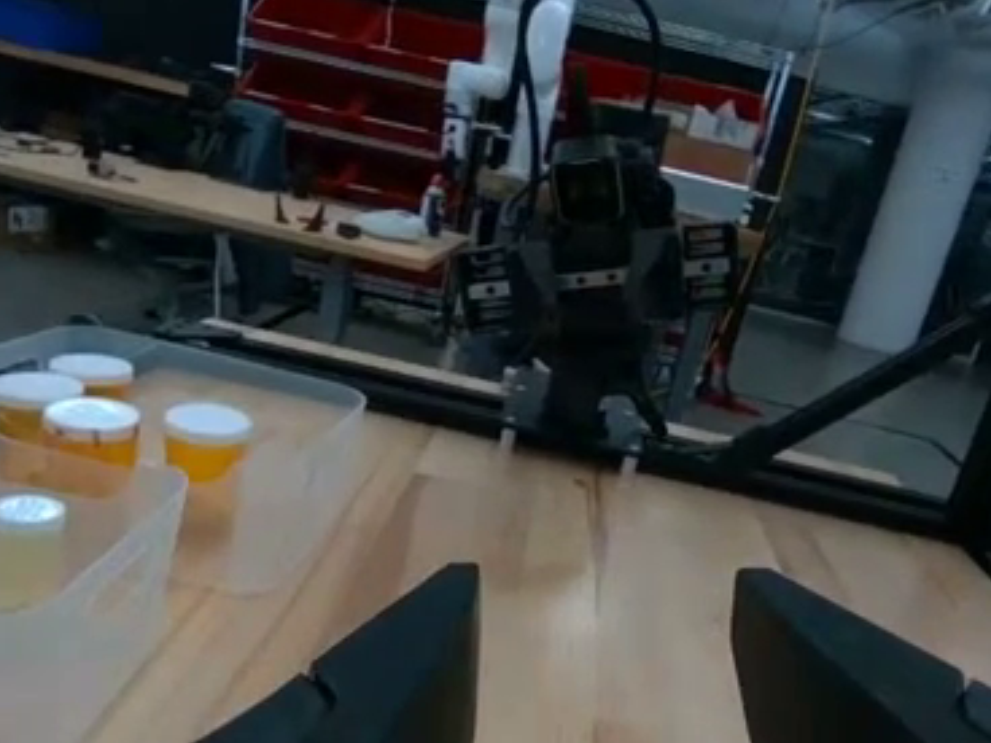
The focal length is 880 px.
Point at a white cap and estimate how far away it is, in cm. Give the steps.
Pixel: (200, 423)
Opposite edges: (165, 423), (251, 423)
Apparent size = 251 - 165 = 86 px
True size ≈ 4.3 cm
Distance = focal length * true size / apparent size = 880 * 4.3 / 86 = 44.0 cm
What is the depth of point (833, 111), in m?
4.79
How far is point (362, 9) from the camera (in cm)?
370.2
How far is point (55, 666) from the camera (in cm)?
29.1
